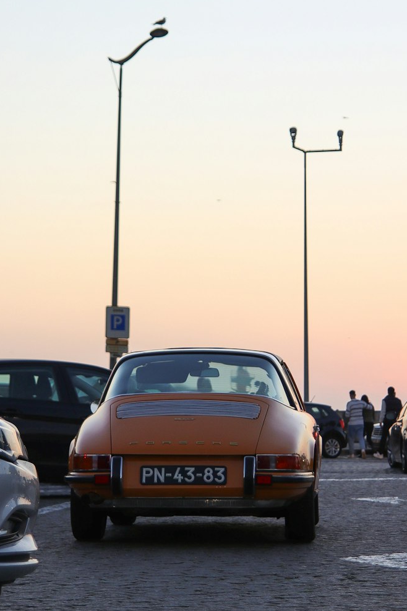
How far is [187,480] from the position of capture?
9689 mm

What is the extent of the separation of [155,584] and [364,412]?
2920cm

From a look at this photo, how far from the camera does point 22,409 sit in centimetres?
1609

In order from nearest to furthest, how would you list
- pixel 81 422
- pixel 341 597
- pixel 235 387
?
pixel 341 597 → pixel 235 387 → pixel 81 422

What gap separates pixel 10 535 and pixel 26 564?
151mm

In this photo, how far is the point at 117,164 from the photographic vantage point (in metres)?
34.0

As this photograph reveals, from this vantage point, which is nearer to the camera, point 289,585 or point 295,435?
point 289,585

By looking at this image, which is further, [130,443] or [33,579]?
[130,443]

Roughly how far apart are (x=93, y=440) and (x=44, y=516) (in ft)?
11.7

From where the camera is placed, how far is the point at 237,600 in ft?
24.1

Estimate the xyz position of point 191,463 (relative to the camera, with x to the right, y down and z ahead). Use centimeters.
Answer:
(-8, 110, 971)

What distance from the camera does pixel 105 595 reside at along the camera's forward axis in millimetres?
7518

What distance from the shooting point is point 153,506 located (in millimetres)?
9746

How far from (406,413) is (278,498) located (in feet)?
52.0

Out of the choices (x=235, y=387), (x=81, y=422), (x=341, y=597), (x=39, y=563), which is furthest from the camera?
(x=81, y=422)

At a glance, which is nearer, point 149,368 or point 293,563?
point 293,563

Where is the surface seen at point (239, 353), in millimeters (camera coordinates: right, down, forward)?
(283, 384, 11160)

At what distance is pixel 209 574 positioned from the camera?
845 centimetres

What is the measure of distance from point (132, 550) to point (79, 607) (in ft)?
9.60

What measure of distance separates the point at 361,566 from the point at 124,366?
115 inches

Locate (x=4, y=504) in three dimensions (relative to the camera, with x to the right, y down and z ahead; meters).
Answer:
(-0.86, 0.85, 6.02)

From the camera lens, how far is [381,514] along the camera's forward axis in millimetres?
13292

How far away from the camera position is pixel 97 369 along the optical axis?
55.3 ft
